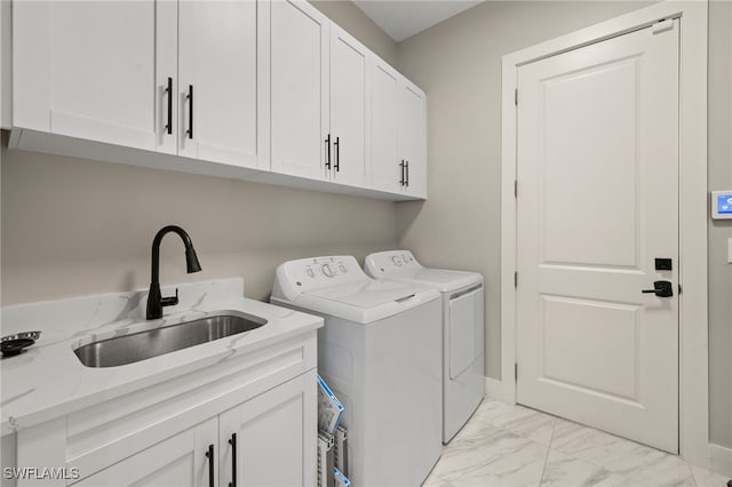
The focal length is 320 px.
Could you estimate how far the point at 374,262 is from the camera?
7.42ft

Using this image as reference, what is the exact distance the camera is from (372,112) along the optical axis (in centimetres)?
200

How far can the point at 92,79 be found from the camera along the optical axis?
92 centimetres

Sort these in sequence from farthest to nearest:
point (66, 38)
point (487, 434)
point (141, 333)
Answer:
point (487, 434)
point (141, 333)
point (66, 38)

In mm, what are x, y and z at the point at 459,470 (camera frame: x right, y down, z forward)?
(483, 1176, 1642)

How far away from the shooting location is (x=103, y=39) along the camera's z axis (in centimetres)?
94

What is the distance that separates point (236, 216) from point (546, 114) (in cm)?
206

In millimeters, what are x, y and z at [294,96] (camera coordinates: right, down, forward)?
(-338, -695, 1499)

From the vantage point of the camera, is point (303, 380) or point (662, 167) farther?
point (662, 167)

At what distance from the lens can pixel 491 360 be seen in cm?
235

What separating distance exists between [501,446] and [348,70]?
2.33 m

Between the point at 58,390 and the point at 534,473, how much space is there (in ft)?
6.47

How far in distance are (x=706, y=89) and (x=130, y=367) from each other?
271 cm

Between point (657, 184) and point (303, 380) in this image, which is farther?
point (657, 184)

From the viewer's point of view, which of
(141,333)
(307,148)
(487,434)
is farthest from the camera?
(487,434)

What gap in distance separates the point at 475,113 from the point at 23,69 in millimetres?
2387

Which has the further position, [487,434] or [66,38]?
[487,434]

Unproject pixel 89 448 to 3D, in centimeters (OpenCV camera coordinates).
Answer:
(-61, 46, 70)

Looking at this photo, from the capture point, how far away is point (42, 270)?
111 cm

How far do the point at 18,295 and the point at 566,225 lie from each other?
2.66 metres

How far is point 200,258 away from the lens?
1.51 metres

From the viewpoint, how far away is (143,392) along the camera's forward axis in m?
0.78

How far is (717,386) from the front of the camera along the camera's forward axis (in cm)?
162
